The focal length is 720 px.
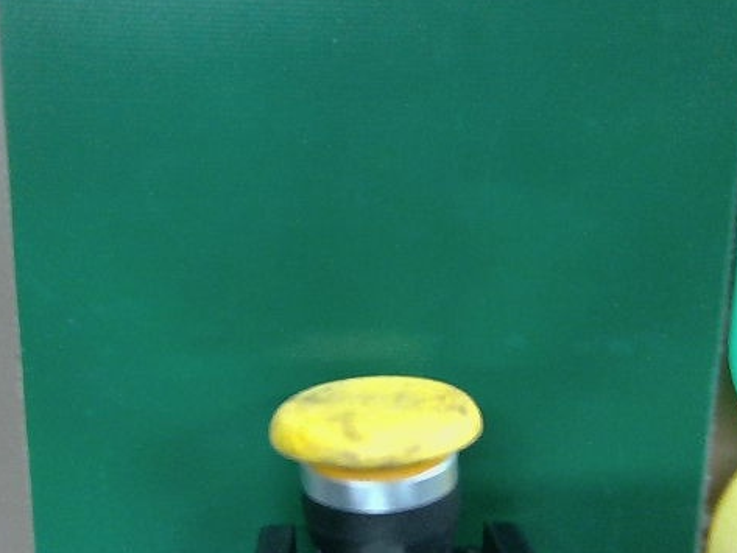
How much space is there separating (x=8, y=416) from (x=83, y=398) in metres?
0.090

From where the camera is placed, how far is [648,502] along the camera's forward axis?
16.3 centimetres

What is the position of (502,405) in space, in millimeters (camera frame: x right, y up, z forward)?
(29, -28, 156)

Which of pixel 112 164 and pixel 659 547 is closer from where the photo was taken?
pixel 112 164

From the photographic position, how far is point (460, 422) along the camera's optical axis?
0.453 ft

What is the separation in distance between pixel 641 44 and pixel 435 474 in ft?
0.310

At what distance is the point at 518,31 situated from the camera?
0.145 m

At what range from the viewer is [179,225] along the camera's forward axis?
0.145 meters

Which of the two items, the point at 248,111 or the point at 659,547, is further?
the point at 659,547

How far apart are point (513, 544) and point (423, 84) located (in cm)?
9.4

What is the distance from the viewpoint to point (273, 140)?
5.67 inches

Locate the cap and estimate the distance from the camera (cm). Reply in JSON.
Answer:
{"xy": [376, 419], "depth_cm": 13.5}

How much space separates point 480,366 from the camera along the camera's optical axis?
155 millimetres

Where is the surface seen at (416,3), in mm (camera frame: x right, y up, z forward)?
(9, 53, 143)

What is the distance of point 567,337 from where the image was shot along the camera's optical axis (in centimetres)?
15.5

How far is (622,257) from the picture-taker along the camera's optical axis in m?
0.154
